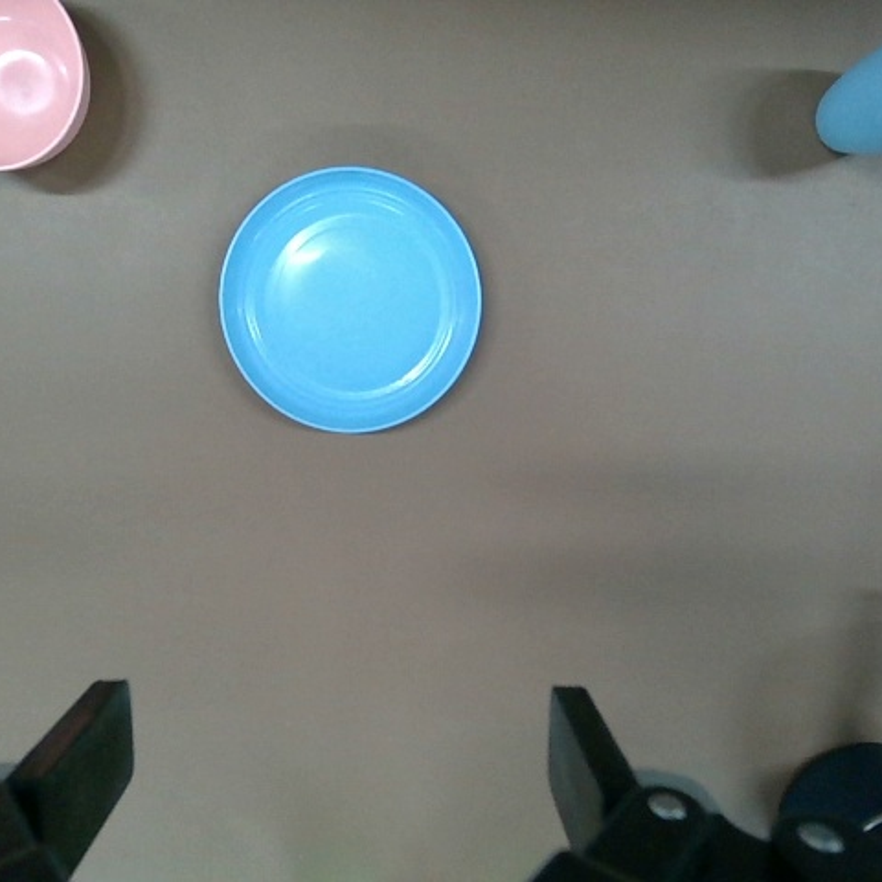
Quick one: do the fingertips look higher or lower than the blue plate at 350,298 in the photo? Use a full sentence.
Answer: The fingertips are lower in the photo.
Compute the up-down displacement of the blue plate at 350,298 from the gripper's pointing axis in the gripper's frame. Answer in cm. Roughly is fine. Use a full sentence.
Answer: The gripper-frame vertical offset from the gripper line to the blue plate at 350,298 comes out to 13 centimetres up.
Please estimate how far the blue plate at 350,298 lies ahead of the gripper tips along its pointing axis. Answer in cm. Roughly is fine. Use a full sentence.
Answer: To be level with the blue plate at 350,298, the gripper must still advance 41 centimetres.
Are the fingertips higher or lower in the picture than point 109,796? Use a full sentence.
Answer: The fingertips are higher in the picture.
